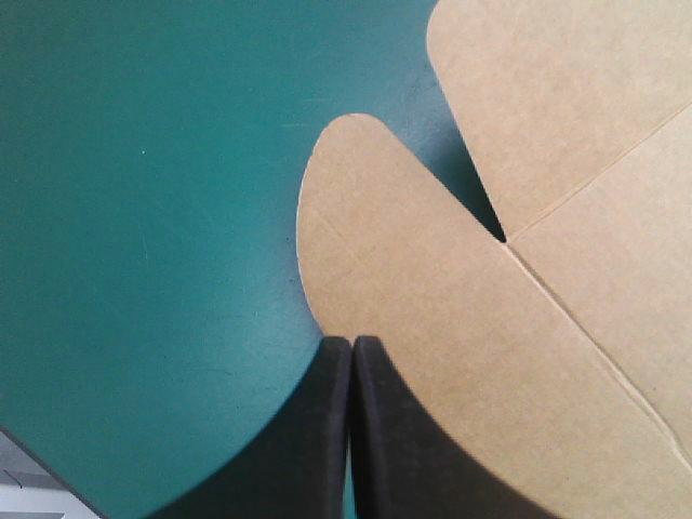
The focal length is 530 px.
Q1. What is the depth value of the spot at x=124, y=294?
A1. 28.5 cm

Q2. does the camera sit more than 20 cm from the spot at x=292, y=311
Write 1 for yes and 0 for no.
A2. 1

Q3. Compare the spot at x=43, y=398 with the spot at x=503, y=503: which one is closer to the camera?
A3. The spot at x=503, y=503

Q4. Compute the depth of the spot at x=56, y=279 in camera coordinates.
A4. 28.9 cm

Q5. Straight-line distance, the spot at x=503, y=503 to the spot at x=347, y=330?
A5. 15.1 cm

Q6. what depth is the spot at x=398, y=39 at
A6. 28.8 cm

